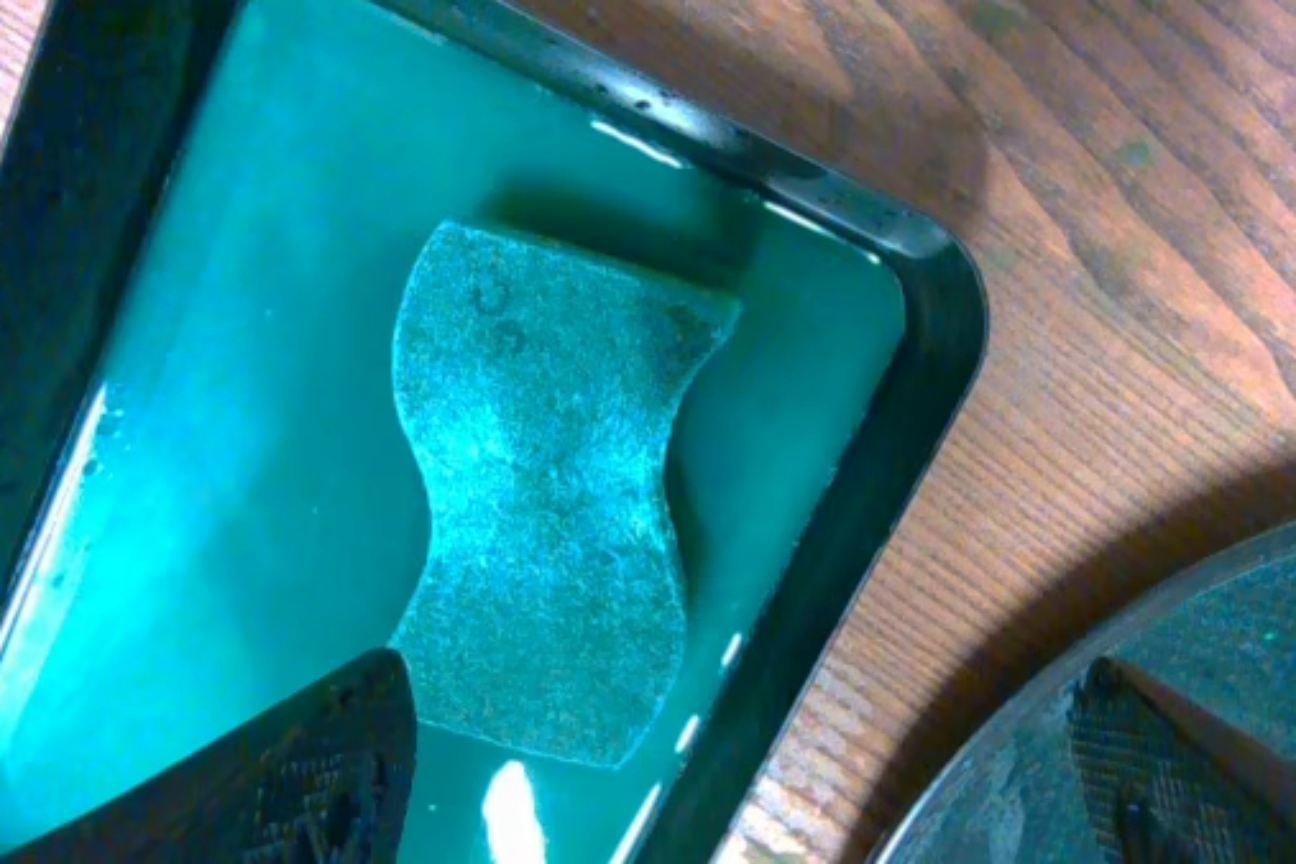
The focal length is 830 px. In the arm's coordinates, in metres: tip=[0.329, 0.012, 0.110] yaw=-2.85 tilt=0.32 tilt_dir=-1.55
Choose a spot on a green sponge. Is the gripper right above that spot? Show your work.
Green sponge: at (553, 343)
Where the gripper would land: (698, 468)
Gap right in the picture ≈ -0.032 m
Gap up in the picture ≈ 0.034 m
Picture right, in the arm's axes = (cos(yaw), sin(yaw)) = (cos(-2.85), sin(-2.85)) = (-0.958, -0.287)
Picture up, in the arm's axes = (-sin(yaw), cos(yaw)) = (0.287, -0.958)
Move = gap right · picture right + gap up · picture up = -0.032 · (-0.958, -0.287) + 0.034 · (0.287, -0.958) = (0.040, -0.023) m
New position = tip + move = (0.329, 0.012) + (0.040, -0.023) = (0.369, -0.011) m
Distance to move = √(0.040² + (-0.023)²) = 0.046 m
Lined up (within 0.02 m)? 0.046 ≥ 0.02, so no
